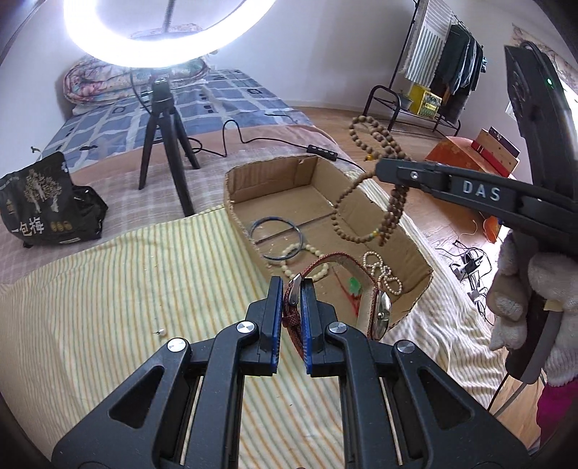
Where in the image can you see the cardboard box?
(238,216)

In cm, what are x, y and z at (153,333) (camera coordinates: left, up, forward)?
(14.6, -11.4, 18.6)

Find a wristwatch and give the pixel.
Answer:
[379,313]

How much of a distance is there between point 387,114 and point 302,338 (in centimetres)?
251.4

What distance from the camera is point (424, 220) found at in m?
0.959

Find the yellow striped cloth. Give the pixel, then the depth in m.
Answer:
(126,288), 0.209 m

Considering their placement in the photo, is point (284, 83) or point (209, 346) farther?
point (284, 83)

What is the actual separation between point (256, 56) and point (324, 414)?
174.8cm

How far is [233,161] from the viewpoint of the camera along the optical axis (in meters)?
0.408

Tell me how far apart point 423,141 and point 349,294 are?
223.5 cm

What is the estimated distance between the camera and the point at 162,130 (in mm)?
236

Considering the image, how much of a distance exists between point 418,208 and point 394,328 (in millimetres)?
977

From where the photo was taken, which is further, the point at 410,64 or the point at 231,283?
the point at 410,64

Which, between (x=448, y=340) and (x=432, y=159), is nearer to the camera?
(x=448, y=340)

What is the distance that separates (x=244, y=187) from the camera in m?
0.319

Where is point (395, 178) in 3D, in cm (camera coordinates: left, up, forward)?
(-7.8, 3.6, 14.7)

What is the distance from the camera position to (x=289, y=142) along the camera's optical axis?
0.495 meters

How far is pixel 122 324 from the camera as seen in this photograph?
0.588 ft

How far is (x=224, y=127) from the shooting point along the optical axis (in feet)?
1.730

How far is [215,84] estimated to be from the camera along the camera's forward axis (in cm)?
86.0
